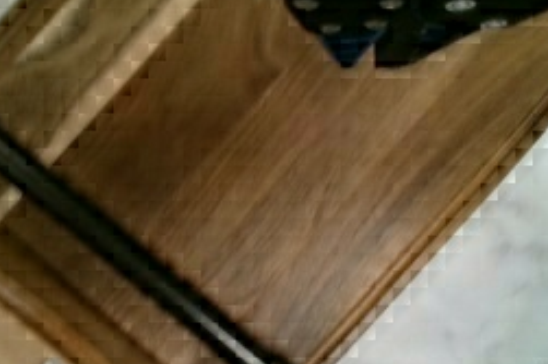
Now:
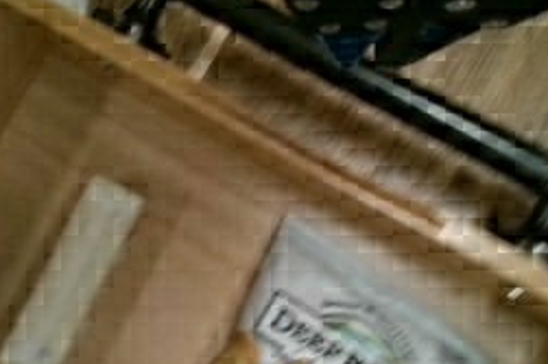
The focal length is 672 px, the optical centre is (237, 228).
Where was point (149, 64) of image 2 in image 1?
out of view
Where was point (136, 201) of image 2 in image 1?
out of view
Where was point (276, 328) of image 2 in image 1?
out of view
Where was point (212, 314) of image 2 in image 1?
out of view
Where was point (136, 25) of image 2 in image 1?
out of view
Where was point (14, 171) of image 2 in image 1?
out of view
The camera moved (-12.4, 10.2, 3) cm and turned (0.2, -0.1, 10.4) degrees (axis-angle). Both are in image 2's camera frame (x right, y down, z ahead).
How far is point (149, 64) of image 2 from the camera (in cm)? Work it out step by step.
In image 1: out of view, so can't triangulate
Depth by eye ≈ 31.2 cm
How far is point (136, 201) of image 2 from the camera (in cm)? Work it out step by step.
In image 1: out of view, so can't triangulate
Depth by eye ≈ 36.5 cm
